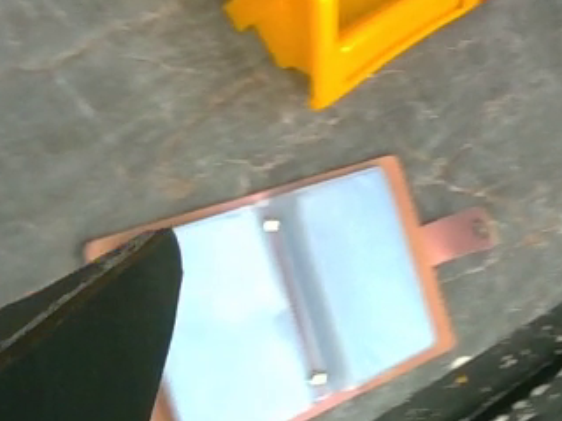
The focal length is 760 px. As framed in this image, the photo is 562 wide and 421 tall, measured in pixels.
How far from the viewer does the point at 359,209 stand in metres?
0.370

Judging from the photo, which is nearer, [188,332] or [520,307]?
[188,332]

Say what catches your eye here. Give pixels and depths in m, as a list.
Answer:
- holder (397, 248): 0.377 m

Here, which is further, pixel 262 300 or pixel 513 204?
pixel 513 204

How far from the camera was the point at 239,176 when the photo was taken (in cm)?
35.6

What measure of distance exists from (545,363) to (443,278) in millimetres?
91

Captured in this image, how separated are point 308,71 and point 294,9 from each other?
3.6cm

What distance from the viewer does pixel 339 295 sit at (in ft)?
1.175

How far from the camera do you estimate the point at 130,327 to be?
0.422ft

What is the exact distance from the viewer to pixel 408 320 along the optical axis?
37.4 centimetres

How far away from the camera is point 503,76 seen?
0.430 m

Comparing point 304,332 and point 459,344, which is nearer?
point 304,332

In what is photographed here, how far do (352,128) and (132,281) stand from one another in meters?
0.266

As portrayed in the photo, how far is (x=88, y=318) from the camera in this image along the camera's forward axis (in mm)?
113

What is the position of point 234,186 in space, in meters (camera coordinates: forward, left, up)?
(0.355, 0.020, 0.011)

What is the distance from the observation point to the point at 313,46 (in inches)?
12.37

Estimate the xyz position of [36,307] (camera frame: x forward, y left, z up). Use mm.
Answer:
(110, 32, -13)

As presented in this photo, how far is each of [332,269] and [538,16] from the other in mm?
219
